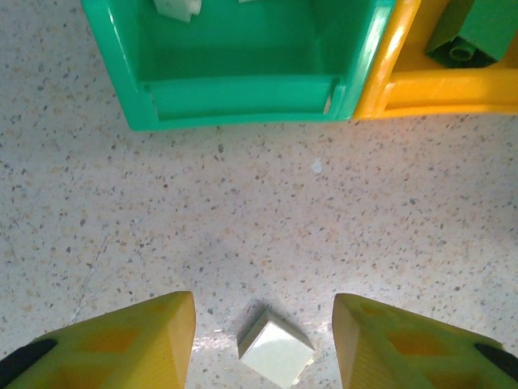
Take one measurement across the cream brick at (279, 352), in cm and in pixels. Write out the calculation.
True size ≈ 4.2 cm
Edge pixels: (248, 330), (302, 369)
Apparent size = √((302 − 248)² + (369 − 330)²) = 67 px
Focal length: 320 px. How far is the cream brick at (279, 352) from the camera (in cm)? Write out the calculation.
Distance from the camera = focal length × true size ÷ apparent size = 320 × 4.2 ÷ 67 = 20.1 cm
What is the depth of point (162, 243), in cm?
19.8
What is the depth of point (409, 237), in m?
0.22
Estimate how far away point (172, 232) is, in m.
0.20
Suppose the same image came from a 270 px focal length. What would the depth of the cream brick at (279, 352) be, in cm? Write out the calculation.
Distance from the camera = focal length × true size ÷ apparent size = 270 × 4.2 ÷ 67 = 16.9 cm
